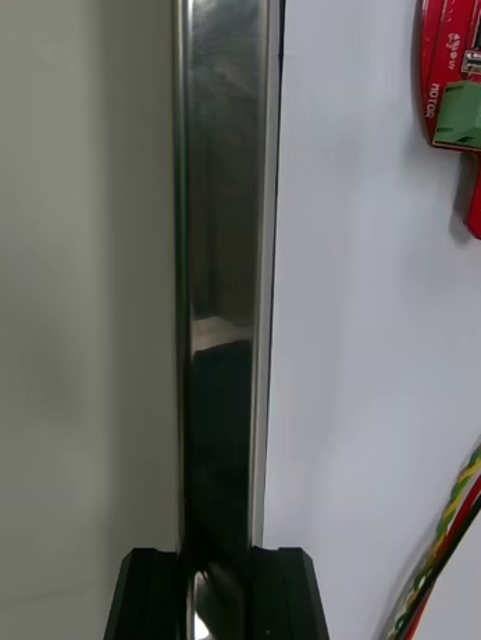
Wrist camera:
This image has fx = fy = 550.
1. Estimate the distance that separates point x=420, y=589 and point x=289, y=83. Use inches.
~5.6 inches
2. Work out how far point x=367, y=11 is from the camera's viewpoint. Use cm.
~10.5 centimetres
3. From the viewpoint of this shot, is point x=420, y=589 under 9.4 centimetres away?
no
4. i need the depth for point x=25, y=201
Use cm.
~10.2 centimetres
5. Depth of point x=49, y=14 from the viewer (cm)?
~9.3 centimetres
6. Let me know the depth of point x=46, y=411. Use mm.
~118 millimetres
